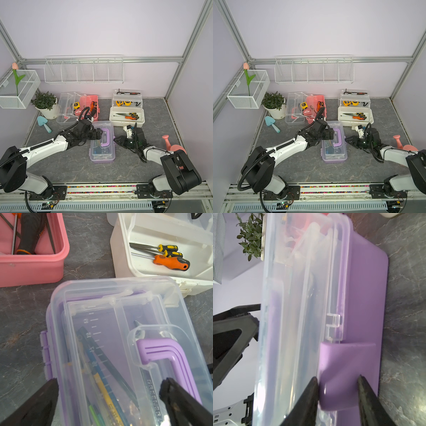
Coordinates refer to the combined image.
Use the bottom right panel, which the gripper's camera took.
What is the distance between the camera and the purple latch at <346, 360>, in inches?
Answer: roughly 3.5 in
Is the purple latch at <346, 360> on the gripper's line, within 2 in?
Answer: yes
